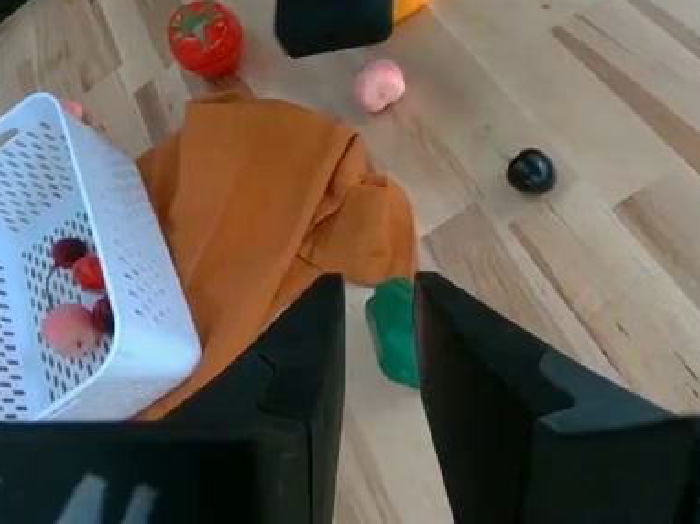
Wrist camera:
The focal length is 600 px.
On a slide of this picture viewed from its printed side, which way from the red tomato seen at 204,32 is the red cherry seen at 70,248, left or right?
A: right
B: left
B: left
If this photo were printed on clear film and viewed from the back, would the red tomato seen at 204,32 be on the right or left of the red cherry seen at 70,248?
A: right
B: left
B: left
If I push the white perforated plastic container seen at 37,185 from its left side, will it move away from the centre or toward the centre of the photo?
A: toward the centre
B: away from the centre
A: toward the centre
